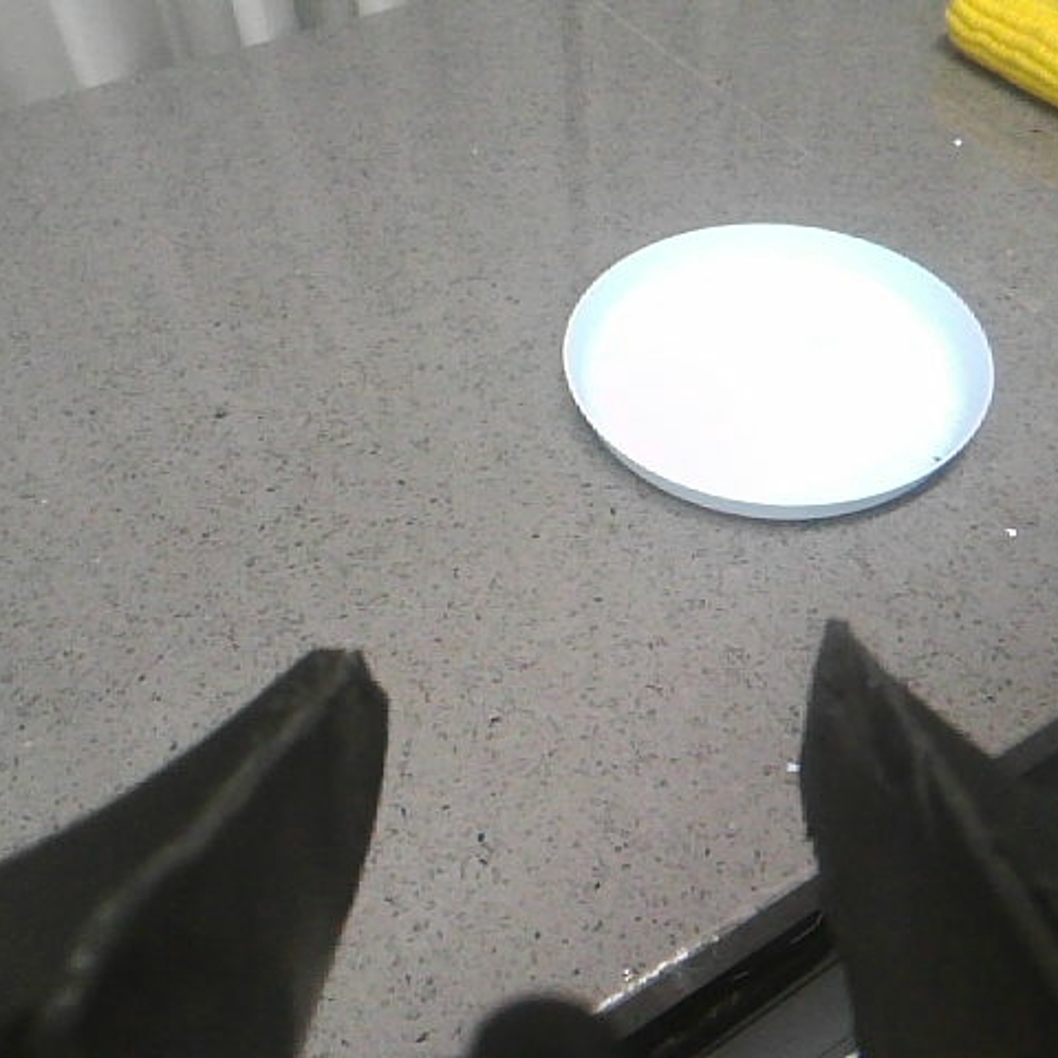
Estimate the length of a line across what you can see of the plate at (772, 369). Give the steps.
Actual size ≈ 18.0 cm
Opposite edges: (565, 372), (992, 372)
Size in the image = 992 - 565 = 427 px
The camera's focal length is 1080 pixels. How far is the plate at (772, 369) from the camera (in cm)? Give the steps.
Depth = focal length × actual size / size in the image = 1080 × 18.0 / 427 = 45.5 cm
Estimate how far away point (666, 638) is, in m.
0.388
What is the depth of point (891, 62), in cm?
67.4
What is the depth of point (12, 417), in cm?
47.8
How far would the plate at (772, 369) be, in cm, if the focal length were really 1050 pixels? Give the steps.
Depth = focal length × actual size / size in the image = 1050 × 18.0 / 427 = 44.3 cm
